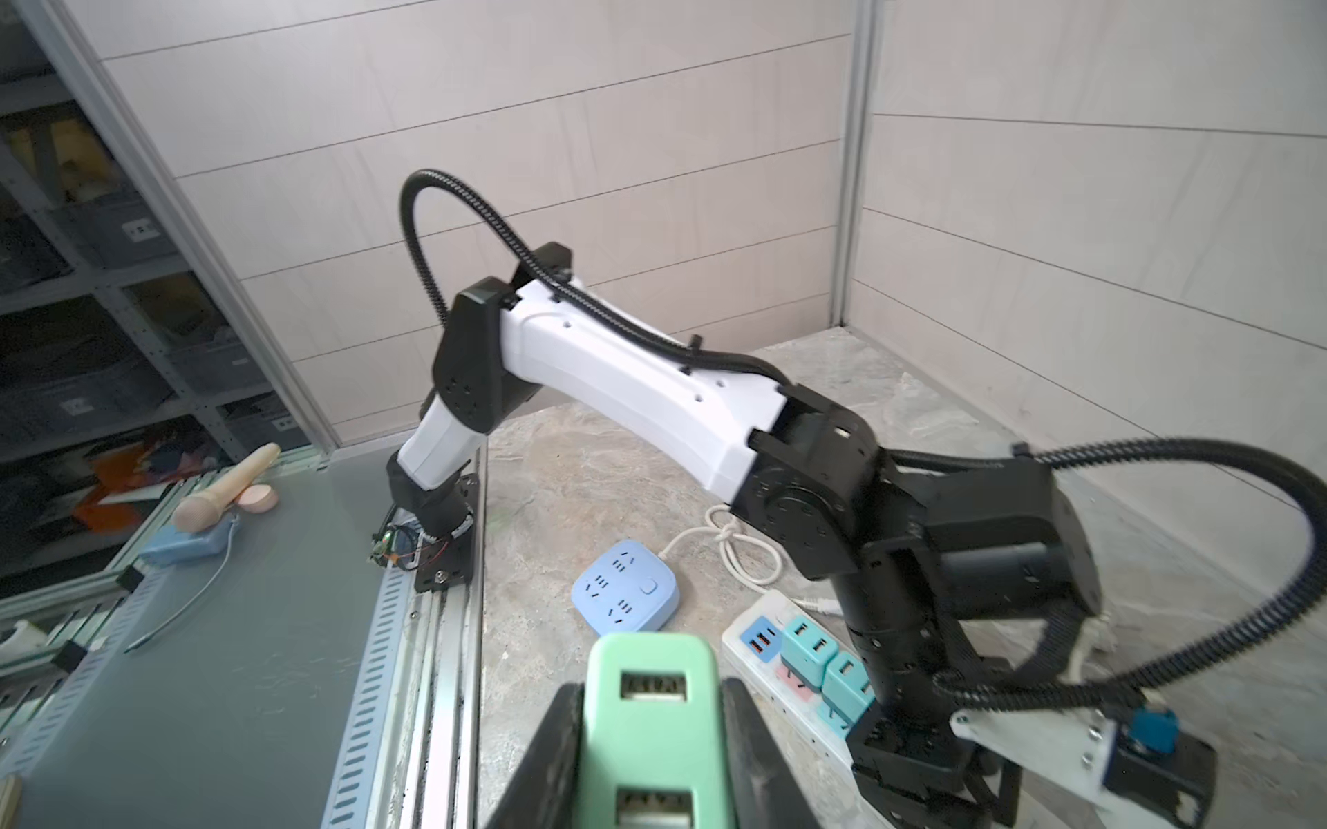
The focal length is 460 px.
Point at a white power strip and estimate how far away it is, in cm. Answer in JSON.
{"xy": [767, 678], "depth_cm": 42.4}
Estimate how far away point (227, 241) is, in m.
0.680
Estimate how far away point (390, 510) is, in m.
0.671
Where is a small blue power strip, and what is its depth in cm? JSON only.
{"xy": [624, 594], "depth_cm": 49.4}
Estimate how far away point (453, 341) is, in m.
0.321
